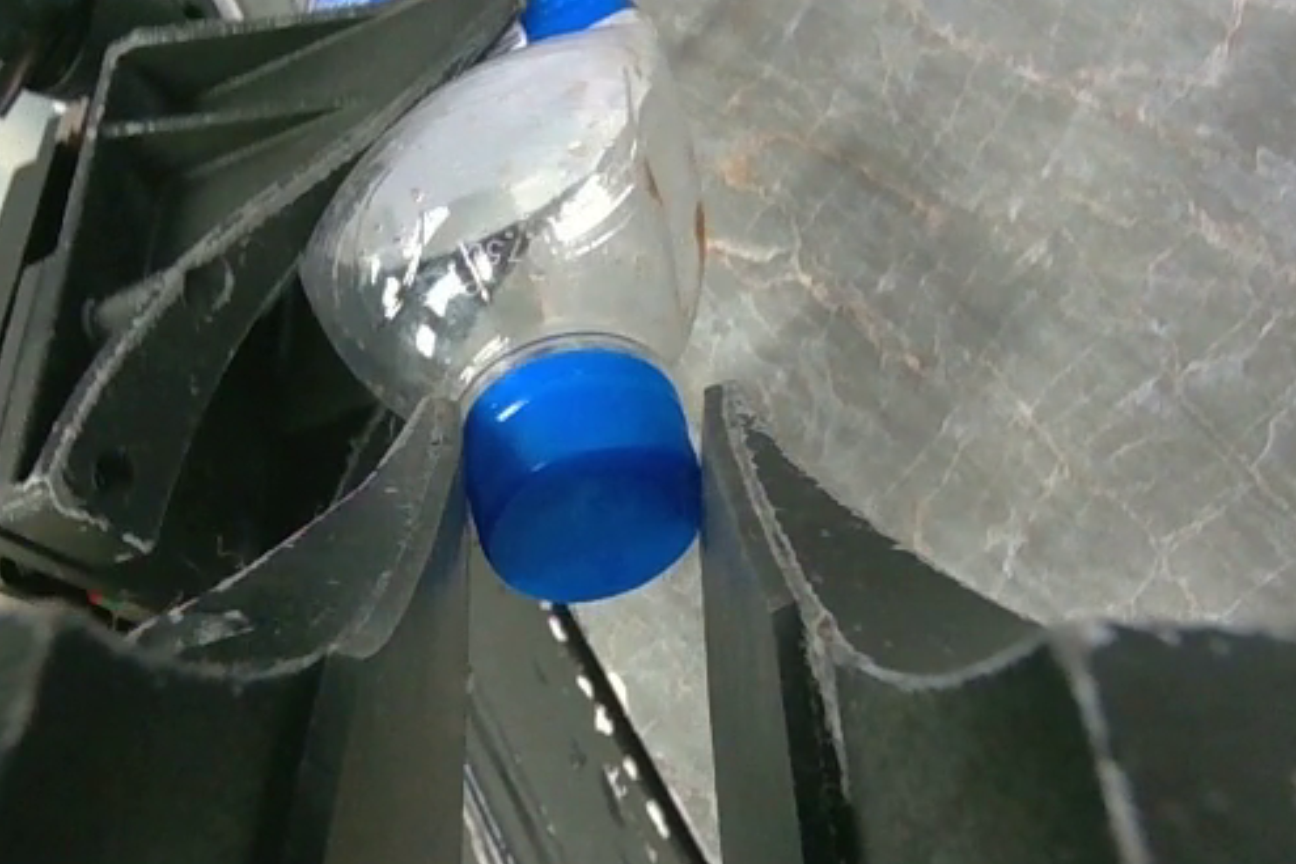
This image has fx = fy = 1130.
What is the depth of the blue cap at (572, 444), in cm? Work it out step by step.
Physical span ~ 3.1 cm
Opposite edges: (546, 353), (615, 595)
Span in the image = sqrt((615 - 546)**2 + (595 - 353)**2) = 252 px
Distance = focal length * physical span / span in the image = 1130 * 3.1 / 252 = 13.9 cm
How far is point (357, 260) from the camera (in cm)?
17.4
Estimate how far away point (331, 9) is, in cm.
21.4
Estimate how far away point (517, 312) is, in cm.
15.3
